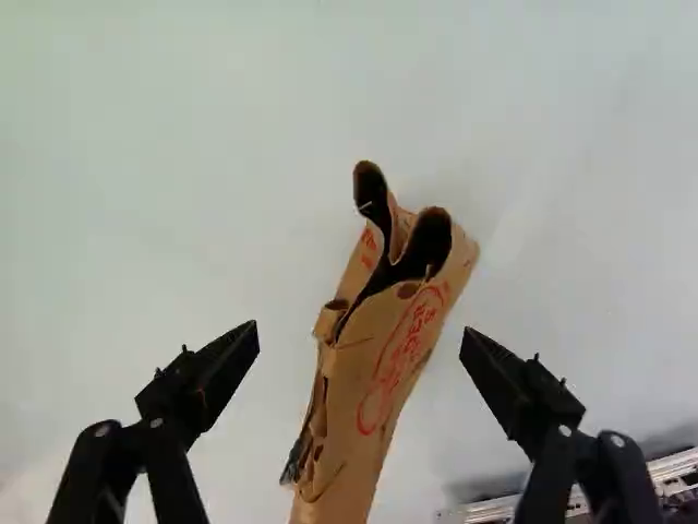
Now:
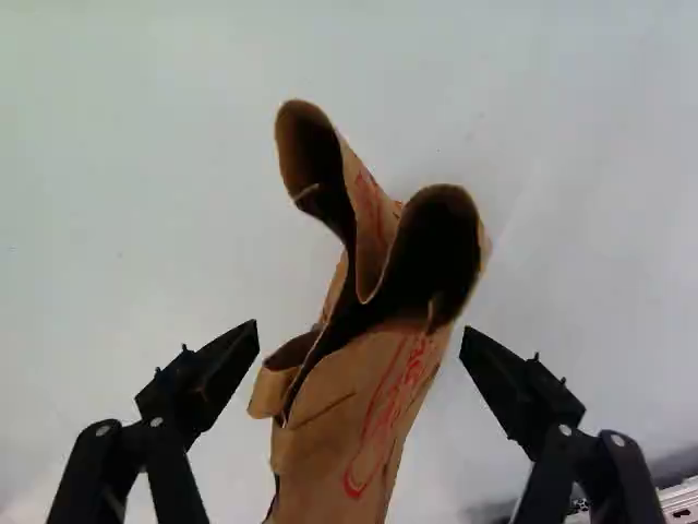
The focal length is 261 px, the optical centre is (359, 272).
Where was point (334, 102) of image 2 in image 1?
[351, 127]
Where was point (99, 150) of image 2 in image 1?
[140, 158]
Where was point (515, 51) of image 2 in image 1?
[503, 93]
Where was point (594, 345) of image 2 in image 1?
[569, 341]
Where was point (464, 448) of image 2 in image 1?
[454, 432]
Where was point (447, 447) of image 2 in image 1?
[440, 431]
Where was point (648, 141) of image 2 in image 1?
[613, 169]
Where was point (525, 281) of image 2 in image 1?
[509, 283]
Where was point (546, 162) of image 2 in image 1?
[528, 184]
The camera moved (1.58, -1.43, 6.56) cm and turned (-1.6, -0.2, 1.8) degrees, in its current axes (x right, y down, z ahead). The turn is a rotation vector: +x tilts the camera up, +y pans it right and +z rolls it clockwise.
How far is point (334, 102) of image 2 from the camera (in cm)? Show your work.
In image 1: (351, 127)
Lens distortion: small
With the camera's turn undone = (351, 127) rotated by (1.6, 0.2, -1.8) degrees = (347, 118)
Shift in y = 118 - 102 = 16 px
Pixels from centre = 118 - 272 = -154 px
Depth = (focal length * move down - pixels from centre * move ahead) / shift = (261 * (-1.43) - (-154) * 6.56) / 16 = (-373.23 - (-1010.24)) / 16 = 637.01 / 16 = 39.8 cm
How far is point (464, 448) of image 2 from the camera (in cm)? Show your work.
In image 1: (454, 432)
Lens distortion: small
With the camera's turn undone = (454, 432) rotated by (1.6, 0.2, -1.8) degrees = (458, 419)
Shift in y = 419 - 448 = -29 px
Pixels from centre = 419 - 272 = 147 px
Depth = (focal length * move down - pixels from centre * move ahead) / shift = (261 * (-1.43) - 147 * 6.56) / (-29) = (-373.23 - 964.32) / (-29) = -1337.55 / (-29) = 46.1 cm
